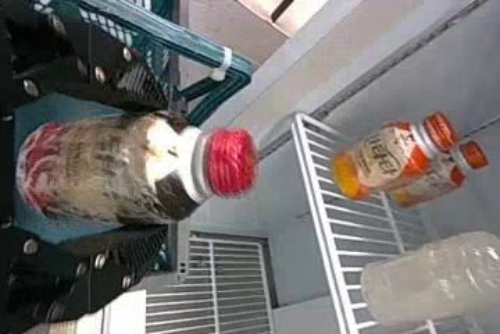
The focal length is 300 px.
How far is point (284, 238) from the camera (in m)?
0.826
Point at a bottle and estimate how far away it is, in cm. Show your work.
Pixel: (386, 160)
Opposite edges: (336, 183), (452, 125)
Span in the image = √((452 − 336)² + (183 − 125)²) = 130 px
Actual span ≈ 13.0 cm
Depth = focal length × actual span / span in the image = 300 × 13.0 / 130 = 30.0 cm
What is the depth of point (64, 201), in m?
0.167
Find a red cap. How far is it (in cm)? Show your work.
Pixel: (232, 163)
Opposite edges: (231, 130), (231, 195)
Span in the image = 195 − 130 = 65 px
Actual span ≈ 3.7 cm
Depth = focal length × actual span / span in the image = 300 × 3.7 / 65 = 17.1 cm
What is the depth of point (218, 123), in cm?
40.6
